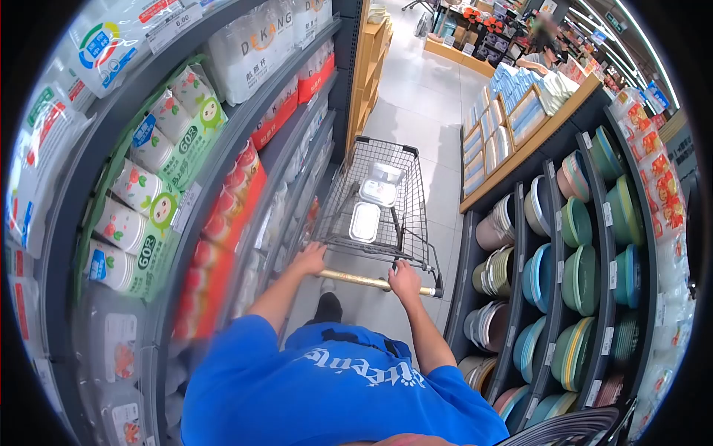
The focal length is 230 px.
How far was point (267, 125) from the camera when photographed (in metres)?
0.696

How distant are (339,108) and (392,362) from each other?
1.319 m

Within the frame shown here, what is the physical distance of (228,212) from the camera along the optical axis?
543mm

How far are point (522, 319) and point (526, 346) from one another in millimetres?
269

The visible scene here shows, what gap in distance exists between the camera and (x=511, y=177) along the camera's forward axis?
1.288 meters

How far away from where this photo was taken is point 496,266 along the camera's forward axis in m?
1.268

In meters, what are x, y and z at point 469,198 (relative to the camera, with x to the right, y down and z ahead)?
(1.010, -0.292, 1.824)

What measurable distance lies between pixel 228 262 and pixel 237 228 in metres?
0.102

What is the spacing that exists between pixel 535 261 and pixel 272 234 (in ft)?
4.270

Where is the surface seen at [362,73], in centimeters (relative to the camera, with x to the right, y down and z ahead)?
(4.7, -88.8, 106.5)

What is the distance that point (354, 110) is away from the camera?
132.4 centimetres

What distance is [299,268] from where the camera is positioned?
61.8cm

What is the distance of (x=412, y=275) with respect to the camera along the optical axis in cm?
70.5

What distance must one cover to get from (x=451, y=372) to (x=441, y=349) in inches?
3.04

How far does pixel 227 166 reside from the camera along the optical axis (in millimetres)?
437

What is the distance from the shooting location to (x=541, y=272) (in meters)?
0.864

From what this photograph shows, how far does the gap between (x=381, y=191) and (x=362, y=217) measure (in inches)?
8.02

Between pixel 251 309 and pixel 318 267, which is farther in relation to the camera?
pixel 318 267

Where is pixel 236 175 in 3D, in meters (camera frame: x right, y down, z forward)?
(-0.312, -0.148, 0.538)
